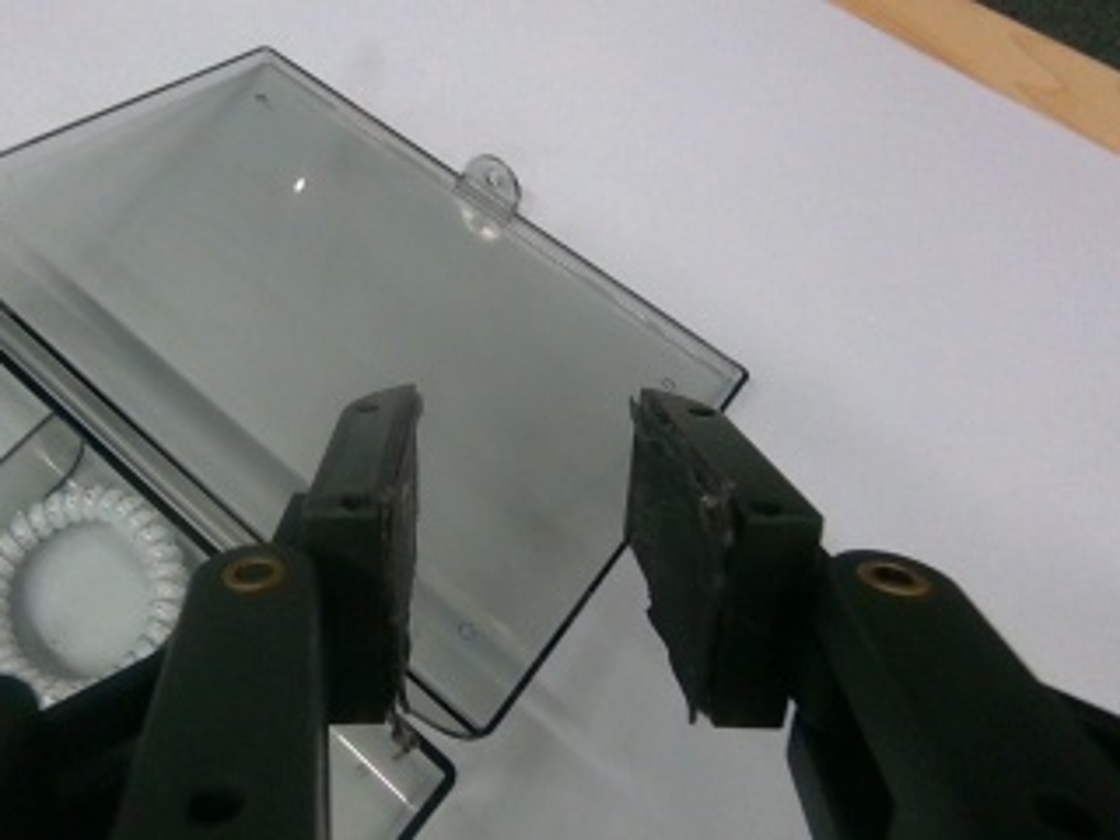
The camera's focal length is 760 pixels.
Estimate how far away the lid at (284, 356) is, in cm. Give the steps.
Real size ≈ 11.6 cm
Endpoints: (187, 466), (450, 171)
Size in the image = √((450 - 187)² + (466 - 171)²) = 395 px
Distance from the camera = focal length · real size / size in the image = 760 · 11.6 / 395 = 22.3 cm
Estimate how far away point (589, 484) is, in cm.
19.8
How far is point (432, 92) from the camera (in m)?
0.243
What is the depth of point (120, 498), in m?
0.186
